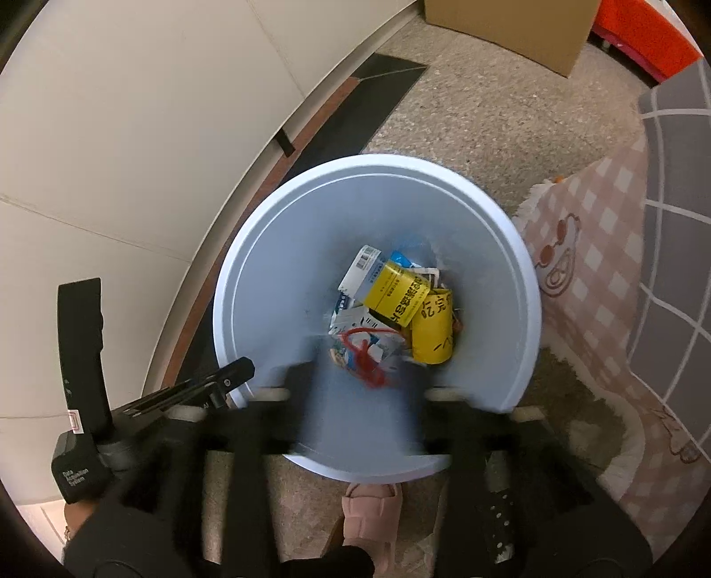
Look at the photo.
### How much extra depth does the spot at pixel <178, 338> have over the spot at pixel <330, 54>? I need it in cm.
7.2

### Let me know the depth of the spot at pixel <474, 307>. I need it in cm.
29.4

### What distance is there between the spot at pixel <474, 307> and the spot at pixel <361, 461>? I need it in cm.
20.7

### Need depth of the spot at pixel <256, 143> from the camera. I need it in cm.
42.8

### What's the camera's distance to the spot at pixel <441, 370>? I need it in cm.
34.4

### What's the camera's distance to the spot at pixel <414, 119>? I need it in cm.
48.4

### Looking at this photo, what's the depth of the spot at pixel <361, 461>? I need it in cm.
17.4

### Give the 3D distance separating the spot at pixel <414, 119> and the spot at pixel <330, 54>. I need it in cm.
22.2

